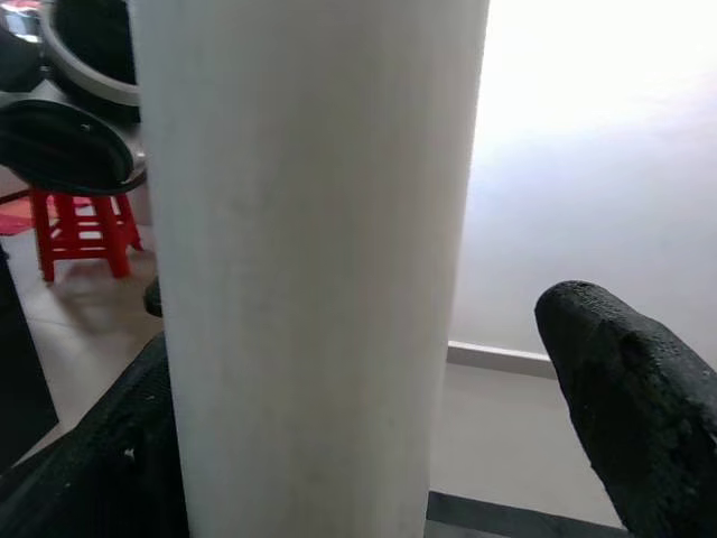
Measured from the camera, point [198, 112] is 4.6 cm away.
As far as I can tell, point [231, 270] is 5.2 cm from the camera.
Point [329, 520] has a depth from the camera of 6.1 cm.
Checking point [143, 368] against point [341, 101], the farther from the camera turns out to be point [143, 368].
Relative to the camera, point [333, 500] sits at a depth of 6.0 cm.
The distance separating point [231, 270] and point [333, 500] is roughly 3.4 cm.
As far as I can tell, point [111, 415] is 6.3 cm from the camera.
Measured in 3D, the distance from point [329, 520] to point [143, 368] is 3.7 cm.
